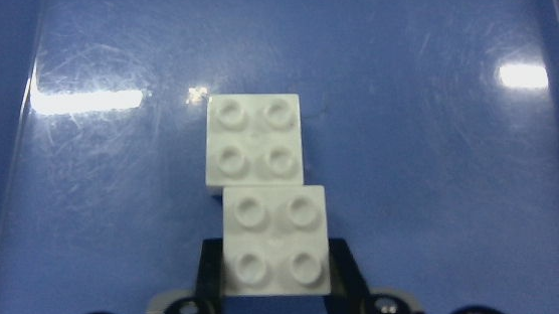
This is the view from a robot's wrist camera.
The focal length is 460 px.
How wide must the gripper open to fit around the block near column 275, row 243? 0.032 m
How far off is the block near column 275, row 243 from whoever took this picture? 0.143 m
